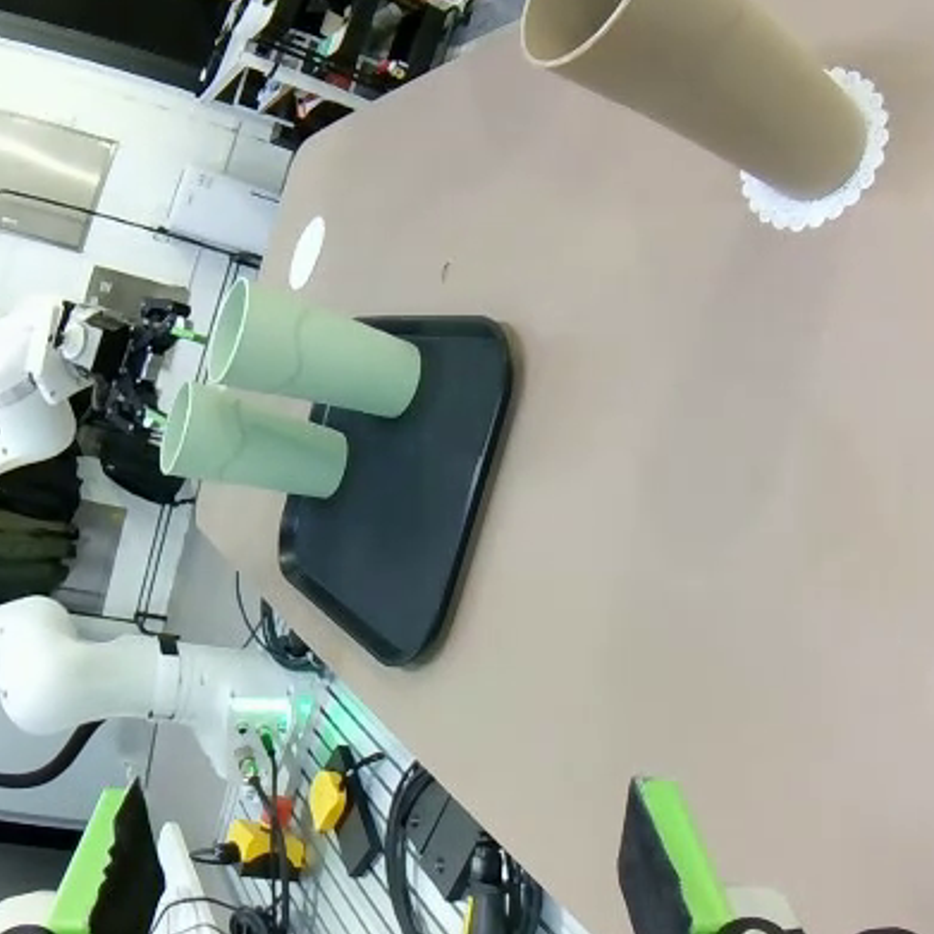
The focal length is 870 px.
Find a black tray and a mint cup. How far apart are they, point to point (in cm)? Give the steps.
Black tray: pixel (376, 555), depth ≈ 71.0 cm
Mint cup: pixel (275, 342), depth ≈ 62.7 cm
Gap across the image ≈ 17.4 cm
Depth gap = 71.0 − 62.7 = 8.3 cm
Total distance = √(gap across the image² + depth gap²) = √(17.4² + 8.3²) = 19.3 cm
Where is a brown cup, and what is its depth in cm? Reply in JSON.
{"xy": [662, 37], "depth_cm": 27.4}
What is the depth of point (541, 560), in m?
0.52
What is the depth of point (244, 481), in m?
0.77
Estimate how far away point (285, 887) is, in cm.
102.8
